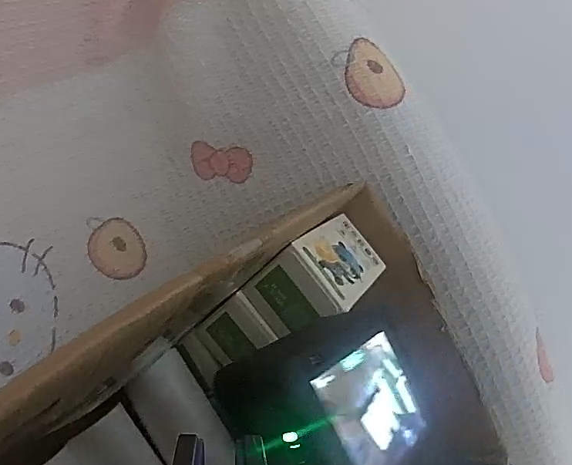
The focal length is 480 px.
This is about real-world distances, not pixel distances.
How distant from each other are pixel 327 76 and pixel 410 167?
0.304 ft

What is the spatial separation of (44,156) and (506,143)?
1.381 ft

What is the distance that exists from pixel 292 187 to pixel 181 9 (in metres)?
0.183

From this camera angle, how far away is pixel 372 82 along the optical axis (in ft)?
1.148

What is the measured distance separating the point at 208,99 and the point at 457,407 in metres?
0.323

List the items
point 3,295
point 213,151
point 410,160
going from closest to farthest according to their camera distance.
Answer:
point 3,295
point 410,160
point 213,151

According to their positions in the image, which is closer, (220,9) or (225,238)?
(220,9)

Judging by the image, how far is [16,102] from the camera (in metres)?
0.361

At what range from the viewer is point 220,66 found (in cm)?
37.8

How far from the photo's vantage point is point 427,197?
1.132ft

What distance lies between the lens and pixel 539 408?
13.45 inches

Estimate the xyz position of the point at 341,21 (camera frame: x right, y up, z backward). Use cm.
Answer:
(4.8, 17.2, -35.3)

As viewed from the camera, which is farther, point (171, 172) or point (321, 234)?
point (171, 172)

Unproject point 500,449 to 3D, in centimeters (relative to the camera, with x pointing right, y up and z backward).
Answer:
(18.7, -17.1, -33.7)

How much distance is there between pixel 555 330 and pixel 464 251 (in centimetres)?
19.4

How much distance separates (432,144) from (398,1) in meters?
0.172

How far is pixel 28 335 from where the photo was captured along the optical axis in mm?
292

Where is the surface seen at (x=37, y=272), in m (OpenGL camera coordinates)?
(-0.187, -0.025, -0.321)

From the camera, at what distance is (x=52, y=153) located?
0.375m

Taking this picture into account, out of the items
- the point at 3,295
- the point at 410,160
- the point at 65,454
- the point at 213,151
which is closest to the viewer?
the point at 65,454

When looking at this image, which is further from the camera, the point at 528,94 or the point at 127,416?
the point at 528,94

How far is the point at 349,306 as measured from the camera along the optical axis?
10.62 inches

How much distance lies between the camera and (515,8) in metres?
0.388
